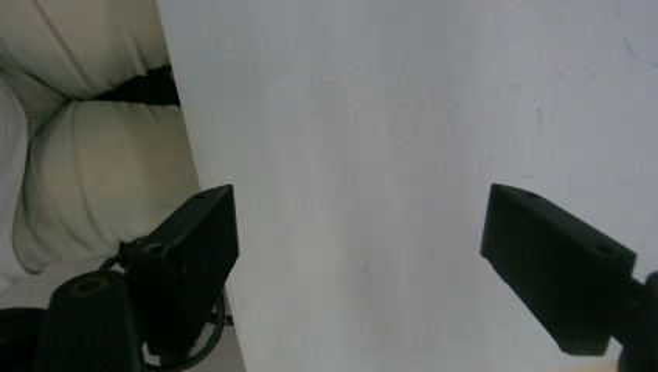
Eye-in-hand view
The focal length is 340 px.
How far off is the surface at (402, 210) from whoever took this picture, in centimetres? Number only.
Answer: 23.2
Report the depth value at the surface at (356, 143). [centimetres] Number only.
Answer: 22.8
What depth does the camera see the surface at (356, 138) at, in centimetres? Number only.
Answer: 22.8
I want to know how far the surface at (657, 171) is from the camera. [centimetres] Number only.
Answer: 22.9
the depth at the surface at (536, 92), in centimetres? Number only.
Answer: 22.6
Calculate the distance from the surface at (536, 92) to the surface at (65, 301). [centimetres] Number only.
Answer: 26.5
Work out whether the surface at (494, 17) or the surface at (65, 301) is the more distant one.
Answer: surface at (494, 17)
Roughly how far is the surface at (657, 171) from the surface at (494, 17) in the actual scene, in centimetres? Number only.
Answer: 15.4
